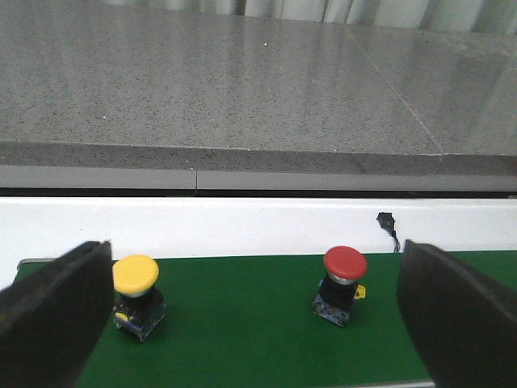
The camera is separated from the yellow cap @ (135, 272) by 32.8cm.
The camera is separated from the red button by 35.3cm.
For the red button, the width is 3.8cm.
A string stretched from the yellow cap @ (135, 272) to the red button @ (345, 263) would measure 18.1cm.
